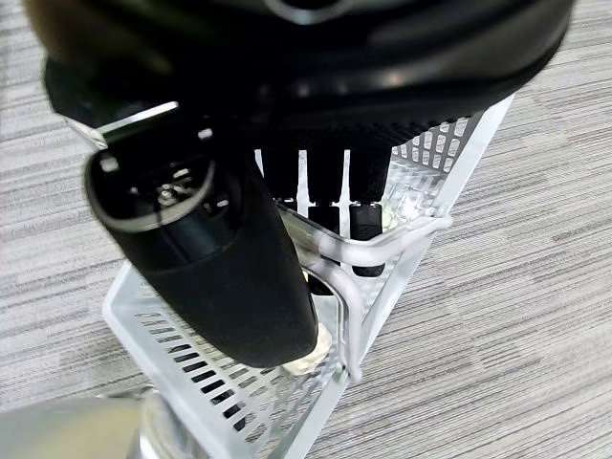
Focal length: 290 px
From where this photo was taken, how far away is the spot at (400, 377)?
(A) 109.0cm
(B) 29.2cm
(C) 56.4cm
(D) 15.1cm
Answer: C
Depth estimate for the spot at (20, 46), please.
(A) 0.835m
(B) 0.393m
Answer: A
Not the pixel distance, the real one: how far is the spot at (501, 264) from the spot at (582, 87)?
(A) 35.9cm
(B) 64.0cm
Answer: B
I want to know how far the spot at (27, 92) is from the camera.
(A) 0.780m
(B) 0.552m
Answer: A
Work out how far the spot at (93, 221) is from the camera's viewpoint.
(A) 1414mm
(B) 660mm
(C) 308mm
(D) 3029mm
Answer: B
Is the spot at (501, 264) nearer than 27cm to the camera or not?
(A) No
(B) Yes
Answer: A
